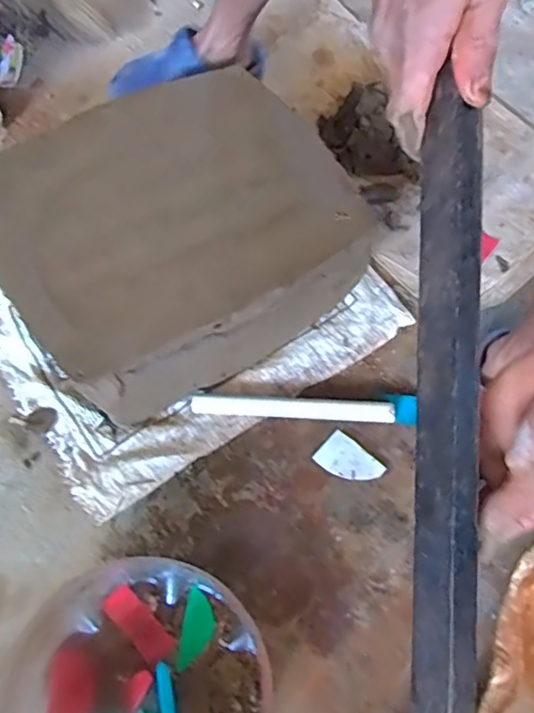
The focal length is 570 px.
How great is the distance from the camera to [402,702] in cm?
59.9

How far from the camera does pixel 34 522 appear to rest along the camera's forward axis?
0.711 metres

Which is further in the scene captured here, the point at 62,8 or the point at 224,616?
the point at 62,8

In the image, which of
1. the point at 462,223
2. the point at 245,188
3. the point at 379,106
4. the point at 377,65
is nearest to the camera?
the point at 462,223

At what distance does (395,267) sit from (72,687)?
0.676 m

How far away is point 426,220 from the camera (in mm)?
341

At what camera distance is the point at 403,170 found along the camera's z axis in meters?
0.955

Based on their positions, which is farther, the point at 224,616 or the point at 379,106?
the point at 379,106

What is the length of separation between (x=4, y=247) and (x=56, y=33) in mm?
727

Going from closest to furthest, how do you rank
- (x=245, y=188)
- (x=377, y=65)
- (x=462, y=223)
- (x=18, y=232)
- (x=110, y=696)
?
(x=462, y=223), (x=110, y=696), (x=18, y=232), (x=245, y=188), (x=377, y=65)

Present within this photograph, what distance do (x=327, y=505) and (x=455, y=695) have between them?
406 mm

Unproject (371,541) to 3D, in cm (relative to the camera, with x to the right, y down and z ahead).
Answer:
(12.7, 22.2, 68.4)

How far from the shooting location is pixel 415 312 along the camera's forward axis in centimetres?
83.5

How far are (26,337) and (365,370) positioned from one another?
18.79 inches

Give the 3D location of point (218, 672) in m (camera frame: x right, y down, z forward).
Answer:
(-0.050, 0.331, 0.604)

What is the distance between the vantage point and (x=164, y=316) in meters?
0.625

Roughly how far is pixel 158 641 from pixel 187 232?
454mm

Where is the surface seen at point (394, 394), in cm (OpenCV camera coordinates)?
(17.3, 5.2, 76.7)

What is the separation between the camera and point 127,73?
0.911 metres

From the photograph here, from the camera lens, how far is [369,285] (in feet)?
2.817

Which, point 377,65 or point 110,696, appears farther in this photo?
point 377,65

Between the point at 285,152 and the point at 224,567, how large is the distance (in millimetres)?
523

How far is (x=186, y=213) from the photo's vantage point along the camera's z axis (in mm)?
699
